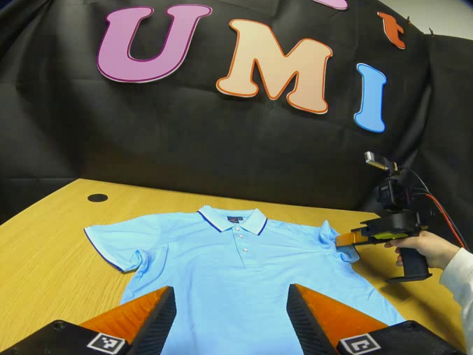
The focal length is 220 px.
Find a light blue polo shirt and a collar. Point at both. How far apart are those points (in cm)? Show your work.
Light blue polo shirt: pixel (224, 246), depth ≈ 38.2 cm
Collar: pixel (215, 215), depth ≈ 49.5 cm
Offset in the image plane ≈ 5.8 cm
Depth offset = 49.5 - 38.2 = 11.3 cm
Straight-line distance = sqrt(offset in the image plane^2 + depth offset^2) = sqrt(5.8^2 + 11.3^2) = 12.7 cm
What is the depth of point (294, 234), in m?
0.478
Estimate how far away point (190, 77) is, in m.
0.502
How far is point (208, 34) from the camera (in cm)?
45.0
